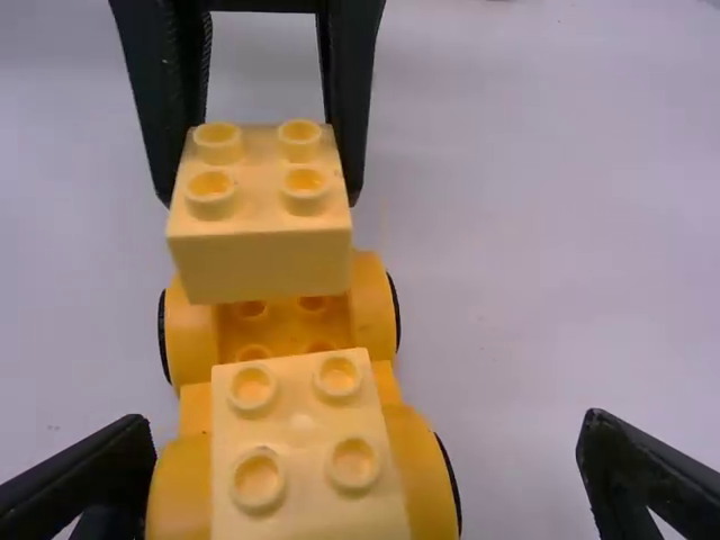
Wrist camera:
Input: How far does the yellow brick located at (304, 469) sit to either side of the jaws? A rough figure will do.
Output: 1cm left.
